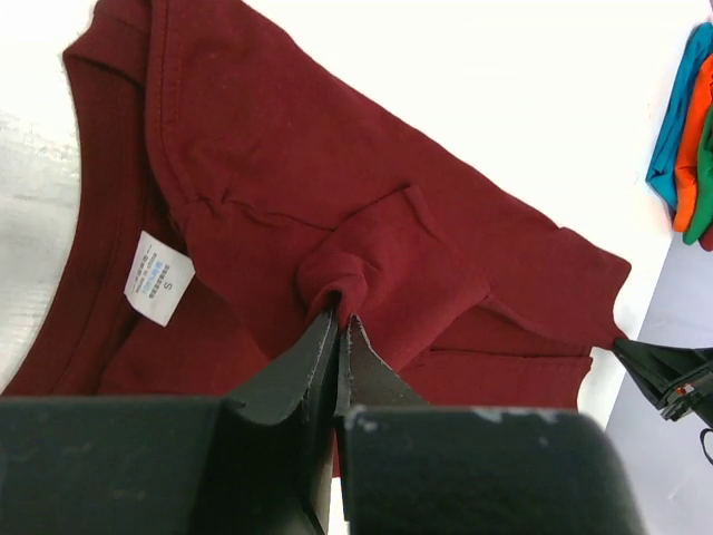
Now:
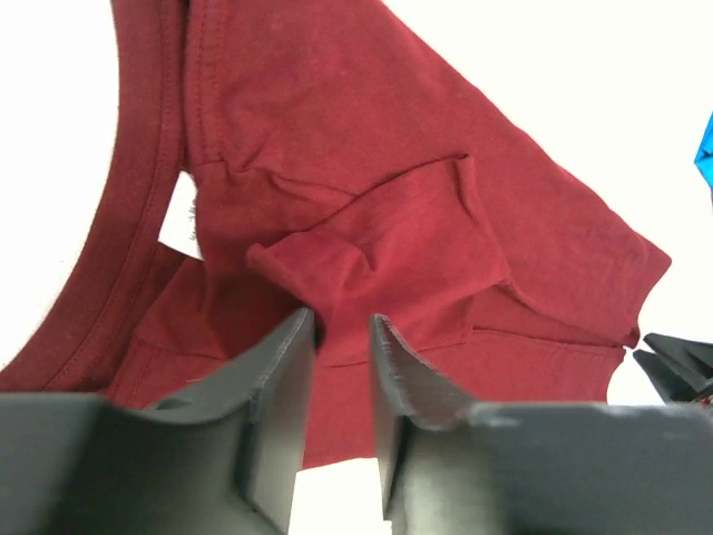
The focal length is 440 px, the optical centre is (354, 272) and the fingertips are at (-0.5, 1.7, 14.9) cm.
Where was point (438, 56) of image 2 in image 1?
[375, 104]
